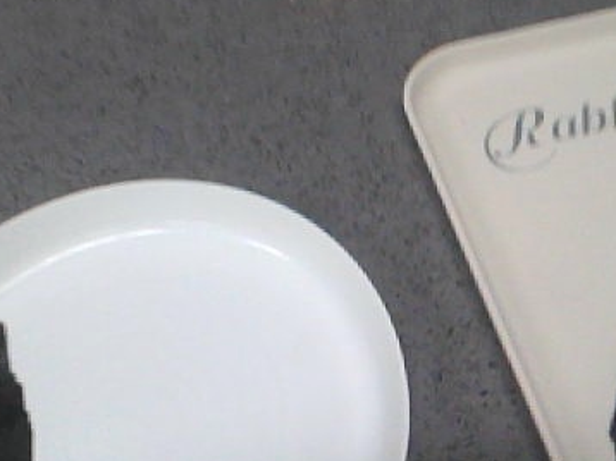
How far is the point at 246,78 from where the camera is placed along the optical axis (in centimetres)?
39.3

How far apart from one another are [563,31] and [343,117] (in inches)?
4.20

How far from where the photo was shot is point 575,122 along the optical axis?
1.156 ft

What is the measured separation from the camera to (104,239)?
33.8cm

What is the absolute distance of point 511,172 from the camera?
341 millimetres

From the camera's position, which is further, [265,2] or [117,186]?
[265,2]

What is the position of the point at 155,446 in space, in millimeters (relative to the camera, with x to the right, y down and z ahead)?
(-51, 72, 288)

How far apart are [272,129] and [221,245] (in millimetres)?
69

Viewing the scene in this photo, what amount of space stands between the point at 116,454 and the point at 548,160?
0.199m

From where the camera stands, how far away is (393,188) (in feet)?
1.136

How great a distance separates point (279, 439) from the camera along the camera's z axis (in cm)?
28.5

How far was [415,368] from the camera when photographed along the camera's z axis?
0.980 feet

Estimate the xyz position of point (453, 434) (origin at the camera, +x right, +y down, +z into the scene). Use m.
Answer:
(0.049, 0.068, 0.283)

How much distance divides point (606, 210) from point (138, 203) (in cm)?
18.3

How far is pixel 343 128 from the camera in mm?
369

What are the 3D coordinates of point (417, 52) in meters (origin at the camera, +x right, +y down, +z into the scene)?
(0.051, -0.084, 0.392)

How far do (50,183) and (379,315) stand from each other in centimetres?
16.3

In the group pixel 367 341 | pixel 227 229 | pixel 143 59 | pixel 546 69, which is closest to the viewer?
pixel 367 341

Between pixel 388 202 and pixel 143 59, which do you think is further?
pixel 143 59

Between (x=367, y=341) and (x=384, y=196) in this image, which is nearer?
(x=367, y=341)

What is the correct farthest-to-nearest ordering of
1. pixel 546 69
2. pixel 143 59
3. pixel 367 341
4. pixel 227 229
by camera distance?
pixel 143 59 > pixel 546 69 > pixel 227 229 > pixel 367 341

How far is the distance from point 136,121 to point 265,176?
7.0 centimetres

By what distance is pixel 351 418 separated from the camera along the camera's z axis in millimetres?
284
